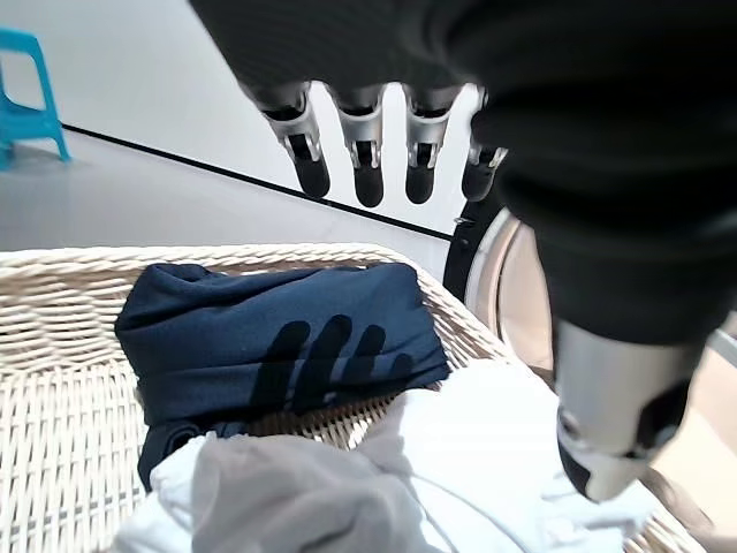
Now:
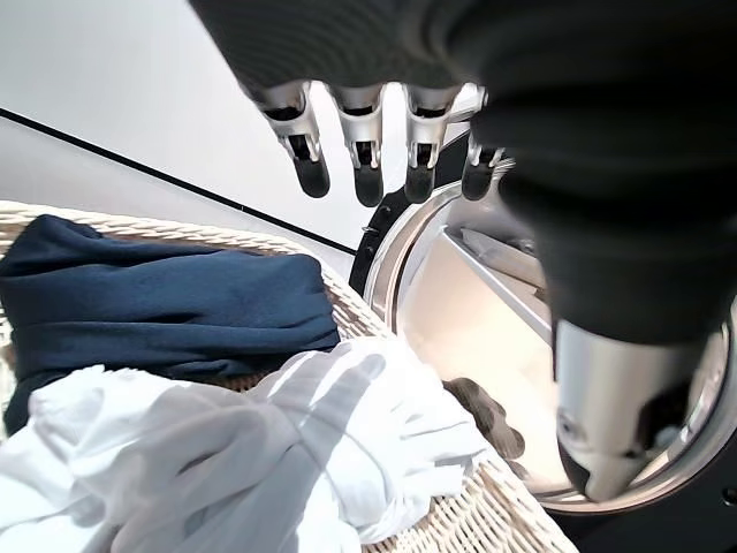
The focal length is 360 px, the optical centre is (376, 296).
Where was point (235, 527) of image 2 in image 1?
out of view
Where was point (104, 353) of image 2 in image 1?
[221, 398]
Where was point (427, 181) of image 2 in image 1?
on the gripper
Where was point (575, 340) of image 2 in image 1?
on the gripper
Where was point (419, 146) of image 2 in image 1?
on the gripper
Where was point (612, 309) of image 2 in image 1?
on the gripper
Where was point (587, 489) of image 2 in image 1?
on the gripper
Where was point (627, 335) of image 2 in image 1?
on the gripper
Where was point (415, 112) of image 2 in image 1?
on the gripper
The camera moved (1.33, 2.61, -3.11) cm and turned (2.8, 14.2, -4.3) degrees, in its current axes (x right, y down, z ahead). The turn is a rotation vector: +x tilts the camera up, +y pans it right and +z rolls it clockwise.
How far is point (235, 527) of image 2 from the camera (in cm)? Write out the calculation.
In image 1: out of view, so can't triangulate
Depth by eye ≈ 13.6 cm
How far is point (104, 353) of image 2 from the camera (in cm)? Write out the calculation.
In image 1: (221, 398)
Lens distortion: small
Without the rotation = (221, 398) rotated by (-2.8, -14.2, 4.3) degrees = (86, 418)
Disparity in y = 418 - 353 = 65 px
Pixels from centre = 418 - 296 = 122 px
Depth = (focal length · move down - pixels from centre · move ahead) / disparity = (360 · 2.61 - 122 · (-3.11)) / 65 = (939.6 - (-379.42)) / 65 = 1319.02 / 65 = 20.3 cm
